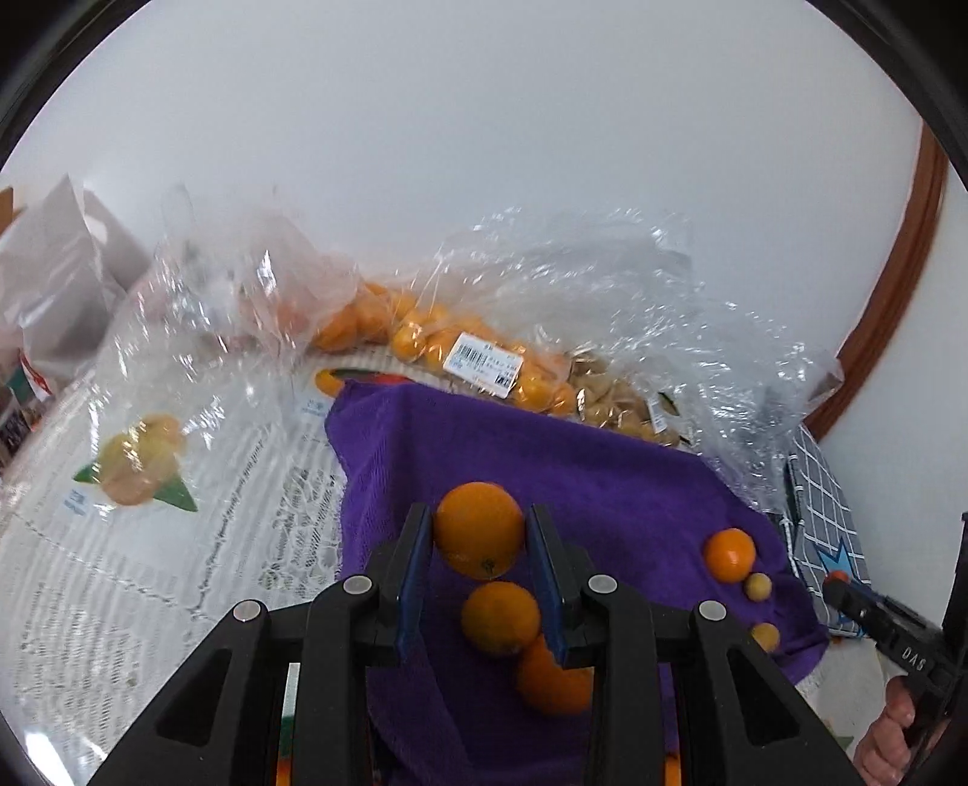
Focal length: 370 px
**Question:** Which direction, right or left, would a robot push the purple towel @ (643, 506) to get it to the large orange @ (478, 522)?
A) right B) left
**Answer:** B

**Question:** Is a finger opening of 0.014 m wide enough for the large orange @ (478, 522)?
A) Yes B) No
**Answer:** B

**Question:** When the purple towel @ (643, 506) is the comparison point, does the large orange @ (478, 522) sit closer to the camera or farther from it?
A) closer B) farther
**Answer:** A

